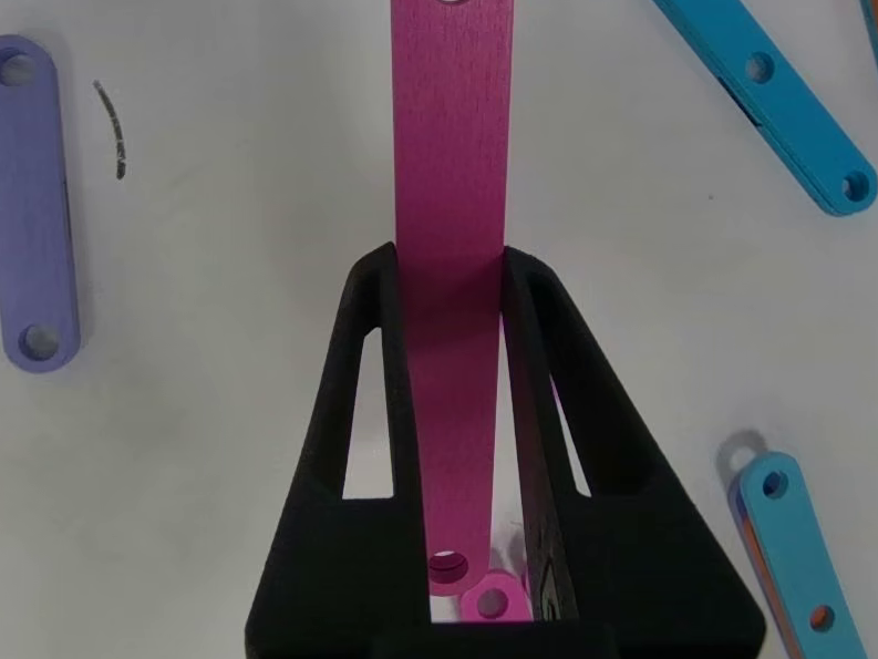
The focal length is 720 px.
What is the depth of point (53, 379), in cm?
19.5
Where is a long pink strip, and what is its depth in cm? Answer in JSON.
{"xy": [450, 164], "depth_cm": 11.9}
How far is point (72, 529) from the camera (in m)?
0.197
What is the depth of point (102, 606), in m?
0.199
